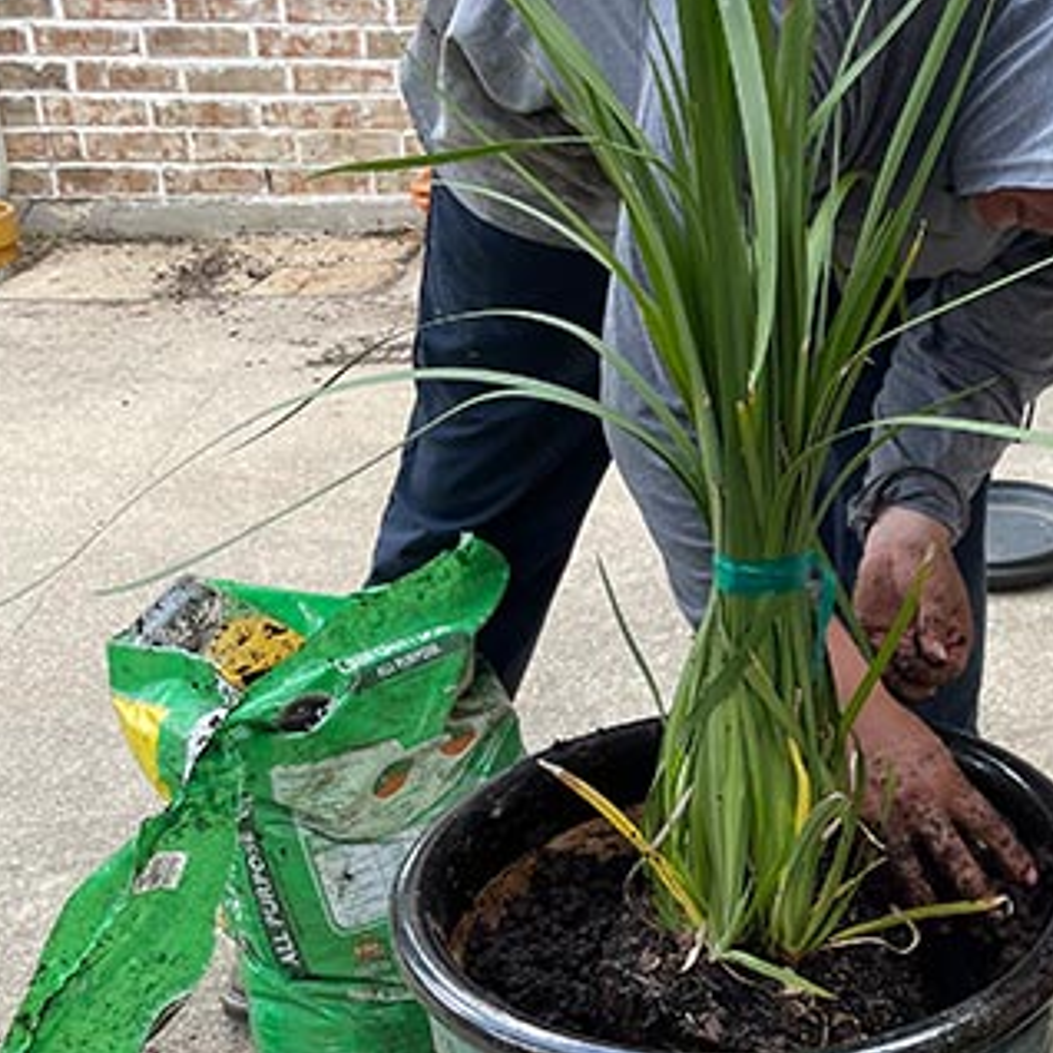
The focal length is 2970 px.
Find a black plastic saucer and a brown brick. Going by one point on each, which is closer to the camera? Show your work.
Black plastic saucer: at (1031, 534), depth ≈ 344.6 cm
Brown brick: at (107, 183), depth ≈ 479.1 cm
Compare the depths: 344.6 < 479.1
Answer: black plastic saucer
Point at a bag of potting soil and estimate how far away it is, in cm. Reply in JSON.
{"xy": [322, 819], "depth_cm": 218.7}
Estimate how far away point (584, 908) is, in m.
1.944
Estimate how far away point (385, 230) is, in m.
4.852
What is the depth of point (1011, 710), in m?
3.084
